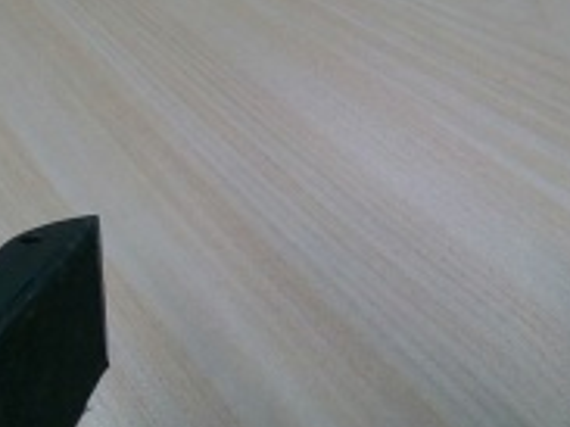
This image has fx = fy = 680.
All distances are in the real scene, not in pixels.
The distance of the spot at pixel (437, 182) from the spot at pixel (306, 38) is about 6.3 centimeters.
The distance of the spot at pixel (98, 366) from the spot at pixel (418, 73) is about 11.6 centimeters.
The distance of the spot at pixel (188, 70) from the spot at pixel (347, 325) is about 9.1 centimeters.
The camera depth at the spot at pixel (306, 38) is 18.9 centimeters.
